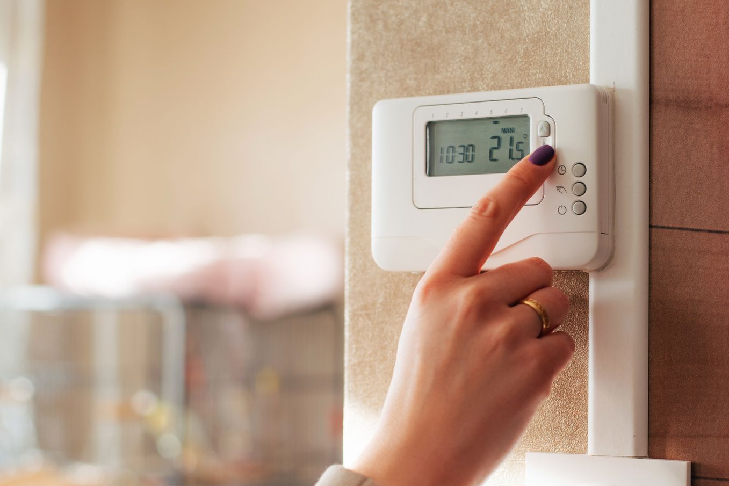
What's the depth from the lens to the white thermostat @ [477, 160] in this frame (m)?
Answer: 0.715 m
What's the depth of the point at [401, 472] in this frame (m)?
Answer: 0.635 m
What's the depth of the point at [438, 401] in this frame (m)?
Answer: 0.645 m
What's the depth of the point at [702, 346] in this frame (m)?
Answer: 0.694 m
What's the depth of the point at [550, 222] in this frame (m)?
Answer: 0.695 m
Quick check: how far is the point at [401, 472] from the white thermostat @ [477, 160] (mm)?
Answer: 184 mm
